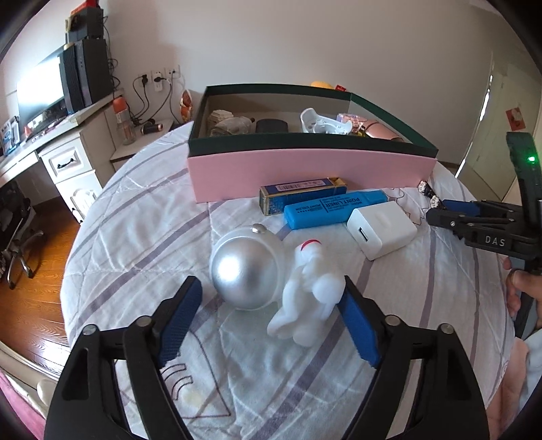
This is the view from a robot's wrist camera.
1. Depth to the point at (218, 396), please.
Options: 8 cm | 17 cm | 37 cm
8 cm
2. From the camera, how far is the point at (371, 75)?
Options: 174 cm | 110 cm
110 cm
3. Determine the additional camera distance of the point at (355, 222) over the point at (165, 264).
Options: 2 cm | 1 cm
2 cm
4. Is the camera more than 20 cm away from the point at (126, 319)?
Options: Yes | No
No
